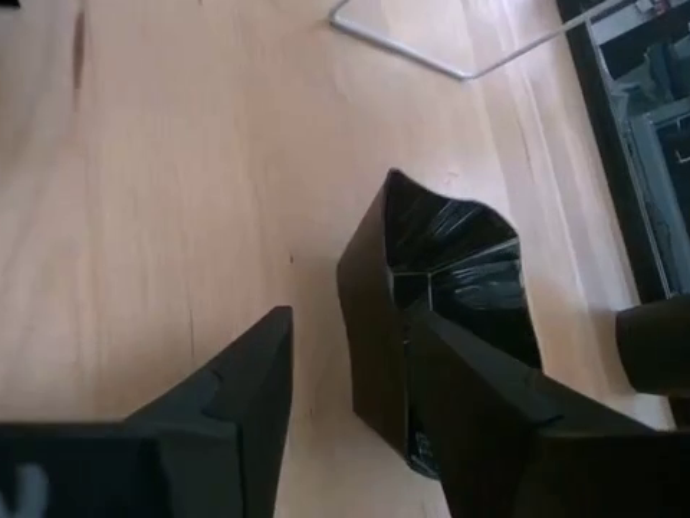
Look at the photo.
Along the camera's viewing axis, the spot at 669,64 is 127.0 in out.
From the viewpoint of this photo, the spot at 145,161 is 4.8 in away.
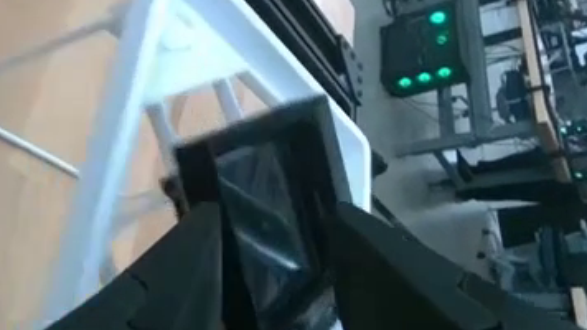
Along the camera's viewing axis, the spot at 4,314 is 9.4 in out.
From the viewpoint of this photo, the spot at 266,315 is 5.3 in away.
